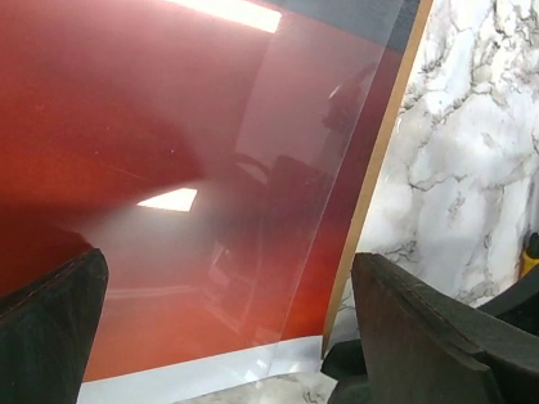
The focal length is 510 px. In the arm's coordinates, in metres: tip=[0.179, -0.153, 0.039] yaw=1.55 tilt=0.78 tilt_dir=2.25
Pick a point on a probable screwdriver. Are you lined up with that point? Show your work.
Probable screwdriver: pixel (538, 247)
Going straight down, the gripper lands at: (179, 230)
Gap right in the image: about 0.285 m
Gap up in the image: about -0.097 m
Image right, in the arm's axes = (cos(yaw), sin(yaw)) = (cos(1.55), sin(1.55)) = (0.021, 1.000)
Image up, in the arm's axes = (-sin(yaw), cos(yaw)) = (-1.000, 0.021)
Move = gap right * image right + gap up * image up = 0.285 * (0.021, 1.000) + (-0.097) * (-1.000, 0.021) = (0.103, 0.283) m
Goal = tip + move = (0.179, -0.153) + (0.103, 0.283) = (0.282, 0.130) m
Distance to move = sqrt(0.103^2 + 0.283^2) = 0.301 m
Lined up (within 0.02 m)? 0.301 >= 0.02, so no
